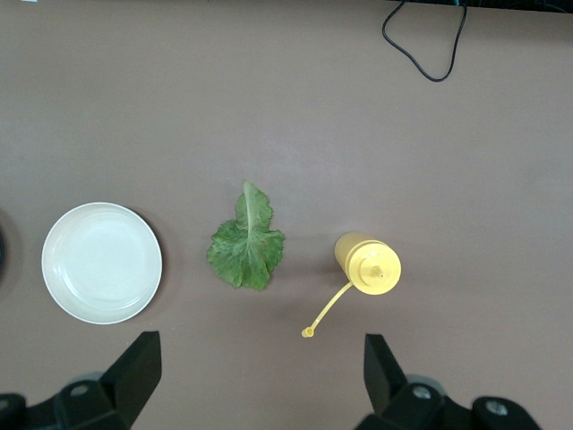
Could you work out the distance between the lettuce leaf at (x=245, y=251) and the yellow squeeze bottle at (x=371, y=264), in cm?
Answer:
Close to 22.7 cm.
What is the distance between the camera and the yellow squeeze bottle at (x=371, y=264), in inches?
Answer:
Close to 15.6 in.
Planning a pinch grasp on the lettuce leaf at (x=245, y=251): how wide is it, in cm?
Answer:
Best guess: 11.0 cm.
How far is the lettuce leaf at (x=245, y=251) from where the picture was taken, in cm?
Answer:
Approximately 55.5 cm.
